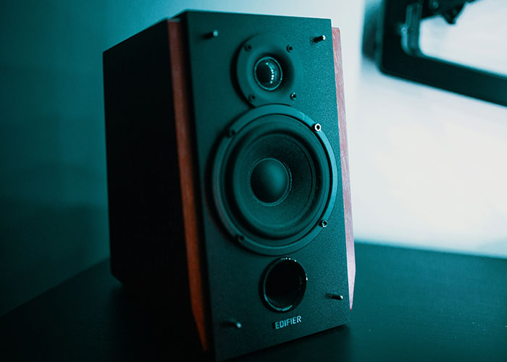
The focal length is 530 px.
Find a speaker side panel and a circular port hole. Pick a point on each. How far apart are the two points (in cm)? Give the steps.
Speaker side panel: pixel (187, 179), depth ~ 37.6 cm
Circular port hole: pixel (284, 284), depth ~ 42.7 cm
Gap in the image plane ~ 11.0 cm
Depth gap = 42.7 - 37.6 = 5.1 cm
Total distance = sqrt(gap in the image plane**2 + depth gap**2) = sqrt(11.0**2 + 5.1**2) = 12.1 cm
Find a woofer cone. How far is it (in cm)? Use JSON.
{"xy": [274, 180], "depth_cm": 40.5}
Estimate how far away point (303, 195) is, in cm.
41.8
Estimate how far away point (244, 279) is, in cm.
39.3
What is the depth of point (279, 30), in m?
0.401
